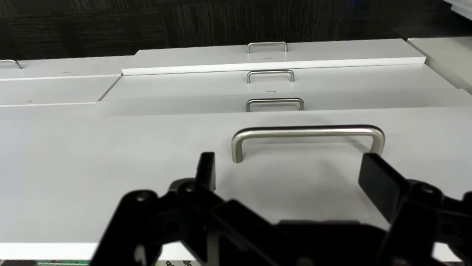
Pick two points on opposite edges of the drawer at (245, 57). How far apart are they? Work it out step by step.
Real size ≈ 77.8 cm
Opposite edges: (128, 62), (417, 51)
Size in pixels = sqrt((417 - 128)^2 + (62 - 51)^2) = 289 px
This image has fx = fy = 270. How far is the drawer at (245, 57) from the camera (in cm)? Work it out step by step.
Distance = focal length * real size / size in pixels = 270 * 77.8 / 289 = 72.7 cm
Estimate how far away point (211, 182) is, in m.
0.13
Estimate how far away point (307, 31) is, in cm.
92.3
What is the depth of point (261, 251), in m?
0.07
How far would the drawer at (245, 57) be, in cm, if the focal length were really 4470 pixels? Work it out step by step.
Distance = focal length * real size / size in pixels = 4470 * 77.8 / 289 = 1203.3 cm
